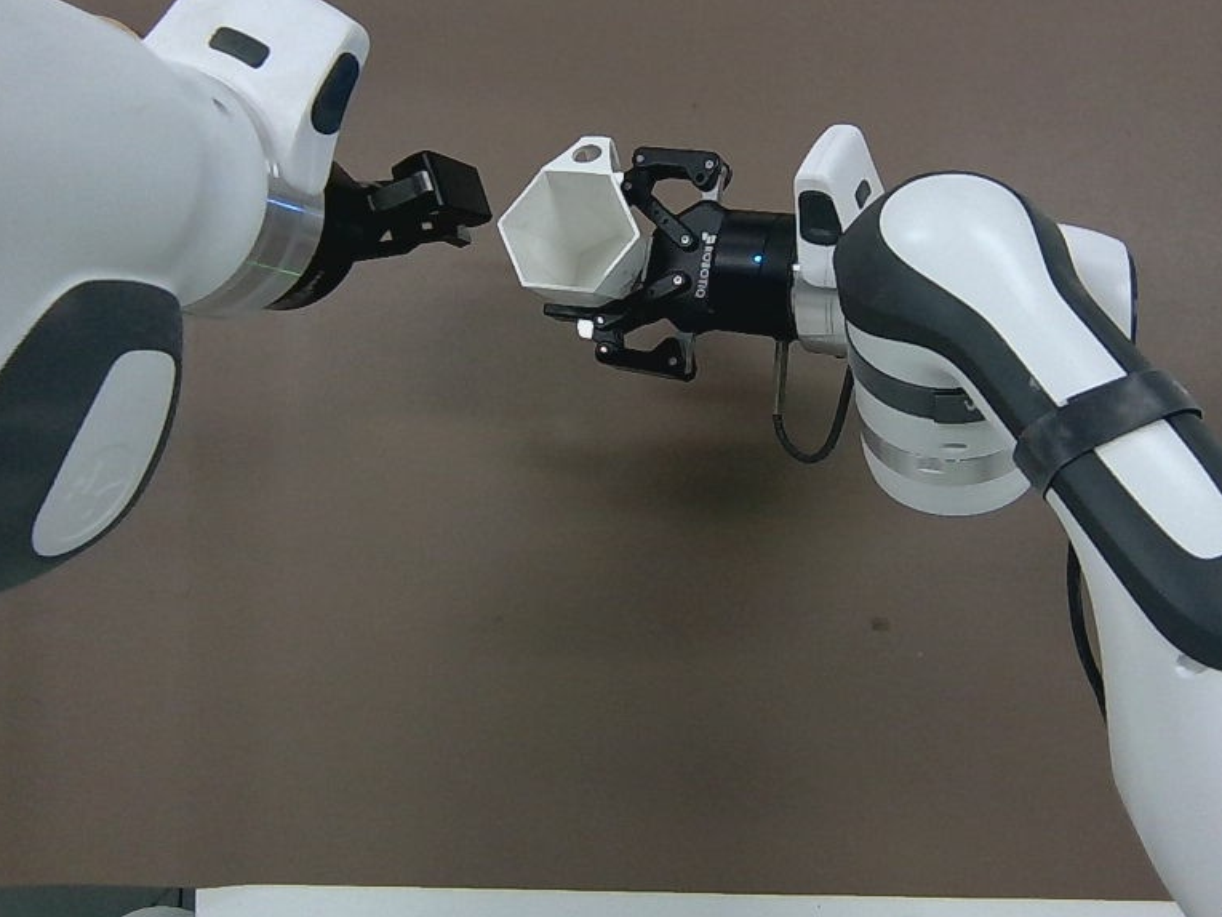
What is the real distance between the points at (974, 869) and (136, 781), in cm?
63.1
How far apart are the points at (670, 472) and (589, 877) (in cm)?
30.9
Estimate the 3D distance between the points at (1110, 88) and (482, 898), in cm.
79.6
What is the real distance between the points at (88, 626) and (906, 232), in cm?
70.1
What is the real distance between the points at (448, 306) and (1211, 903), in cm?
64.8
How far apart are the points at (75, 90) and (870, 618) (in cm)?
68.7
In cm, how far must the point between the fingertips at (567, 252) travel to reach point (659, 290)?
8.3
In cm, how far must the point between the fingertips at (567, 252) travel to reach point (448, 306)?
17.4
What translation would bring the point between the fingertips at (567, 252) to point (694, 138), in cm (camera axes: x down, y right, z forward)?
-10.9, 8.6, 15.4
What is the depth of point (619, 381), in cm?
85.0
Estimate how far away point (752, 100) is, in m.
0.874
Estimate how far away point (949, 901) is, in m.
0.818
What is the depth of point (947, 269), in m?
0.455
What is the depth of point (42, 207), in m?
0.275
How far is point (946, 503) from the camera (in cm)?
54.7
